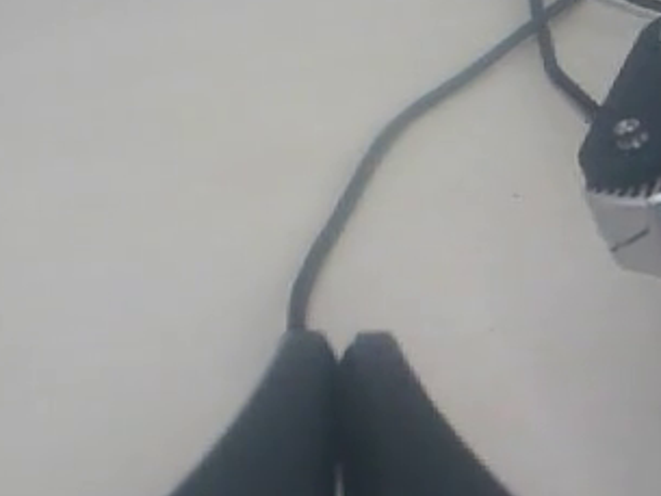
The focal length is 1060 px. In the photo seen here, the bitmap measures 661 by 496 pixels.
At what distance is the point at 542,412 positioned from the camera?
33.8 centimetres

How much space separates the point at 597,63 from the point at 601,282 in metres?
0.150

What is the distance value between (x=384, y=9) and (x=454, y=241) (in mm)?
197

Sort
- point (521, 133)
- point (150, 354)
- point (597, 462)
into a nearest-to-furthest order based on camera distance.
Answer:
point (597, 462), point (150, 354), point (521, 133)

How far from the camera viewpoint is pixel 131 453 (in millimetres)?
351

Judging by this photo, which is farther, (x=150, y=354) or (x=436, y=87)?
(x=436, y=87)

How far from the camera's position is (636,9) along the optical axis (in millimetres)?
523

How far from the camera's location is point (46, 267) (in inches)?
16.89

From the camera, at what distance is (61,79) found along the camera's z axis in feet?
1.781

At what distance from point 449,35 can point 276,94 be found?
3.75 inches

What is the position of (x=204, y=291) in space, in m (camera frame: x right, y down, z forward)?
(-0.047, 0.016, 0.406)

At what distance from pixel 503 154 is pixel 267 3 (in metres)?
0.198

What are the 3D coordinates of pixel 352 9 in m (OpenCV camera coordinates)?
(0.012, -0.128, 0.564)

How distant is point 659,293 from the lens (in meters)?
0.372

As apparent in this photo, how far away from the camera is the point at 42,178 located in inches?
18.78

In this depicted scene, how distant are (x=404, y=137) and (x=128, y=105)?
0.142 meters

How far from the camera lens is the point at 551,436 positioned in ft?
1.083

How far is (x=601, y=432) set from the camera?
33.0cm

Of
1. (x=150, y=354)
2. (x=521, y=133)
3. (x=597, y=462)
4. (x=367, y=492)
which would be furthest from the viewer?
(x=521, y=133)

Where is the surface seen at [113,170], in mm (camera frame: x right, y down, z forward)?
(-96, -35, 474)

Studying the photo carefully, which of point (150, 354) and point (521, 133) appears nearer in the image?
point (150, 354)

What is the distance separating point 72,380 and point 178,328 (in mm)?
40

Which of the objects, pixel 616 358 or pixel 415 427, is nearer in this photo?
pixel 415 427
